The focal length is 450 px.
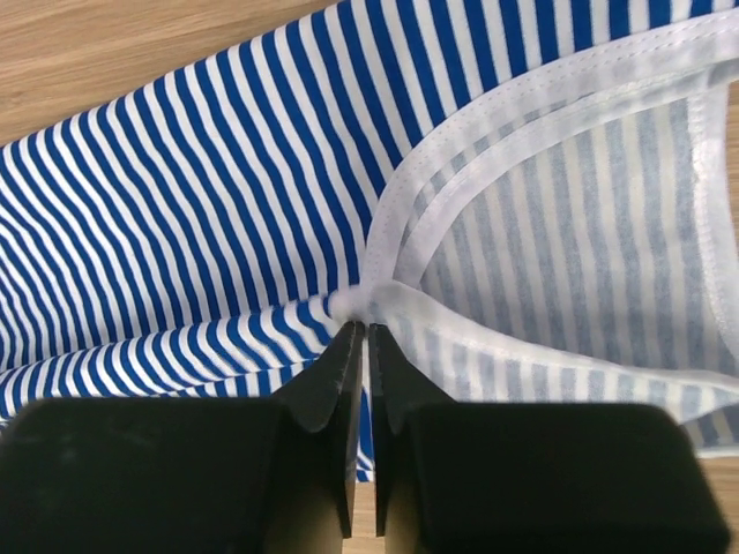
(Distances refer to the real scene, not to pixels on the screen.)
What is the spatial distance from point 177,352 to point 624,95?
0.198 meters

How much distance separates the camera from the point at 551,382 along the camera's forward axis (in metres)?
0.172

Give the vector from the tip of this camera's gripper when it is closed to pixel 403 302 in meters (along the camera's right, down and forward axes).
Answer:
(0.015, -0.008, 0.022)

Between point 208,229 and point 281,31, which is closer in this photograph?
point 281,31

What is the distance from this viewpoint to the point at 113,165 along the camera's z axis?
191mm

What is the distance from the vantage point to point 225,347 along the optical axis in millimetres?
190

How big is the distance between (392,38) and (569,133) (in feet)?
0.225

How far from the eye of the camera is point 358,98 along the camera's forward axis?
162 millimetres

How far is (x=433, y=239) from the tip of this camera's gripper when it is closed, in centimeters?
4.9

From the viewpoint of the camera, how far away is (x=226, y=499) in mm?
33

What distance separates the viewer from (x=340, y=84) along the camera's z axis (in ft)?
0.530

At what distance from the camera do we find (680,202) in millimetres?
153

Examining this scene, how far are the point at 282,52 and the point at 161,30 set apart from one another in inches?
2.03

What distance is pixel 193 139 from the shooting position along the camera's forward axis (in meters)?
0.180

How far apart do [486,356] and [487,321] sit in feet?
0.053

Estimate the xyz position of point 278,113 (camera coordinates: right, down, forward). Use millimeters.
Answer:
(-35, -61, 170)

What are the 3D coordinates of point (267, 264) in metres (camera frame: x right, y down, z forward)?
(-0.044, -0.005, 0.193)

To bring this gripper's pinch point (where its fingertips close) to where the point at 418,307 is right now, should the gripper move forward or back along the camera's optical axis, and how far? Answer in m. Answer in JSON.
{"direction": "forward", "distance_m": 0.022}

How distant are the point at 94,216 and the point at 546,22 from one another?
198mm

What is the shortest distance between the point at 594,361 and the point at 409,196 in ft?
0.307

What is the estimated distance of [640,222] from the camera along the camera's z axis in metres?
0.158

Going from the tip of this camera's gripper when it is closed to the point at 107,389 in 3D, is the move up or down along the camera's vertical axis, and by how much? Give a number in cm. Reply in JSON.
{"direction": "down", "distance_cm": 3.5}

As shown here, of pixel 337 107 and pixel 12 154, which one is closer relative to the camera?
pixel 337 107

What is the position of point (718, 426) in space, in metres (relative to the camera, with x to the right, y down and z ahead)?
(0.131, 0.056, 0.168)

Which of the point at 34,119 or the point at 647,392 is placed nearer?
the point at 647,392
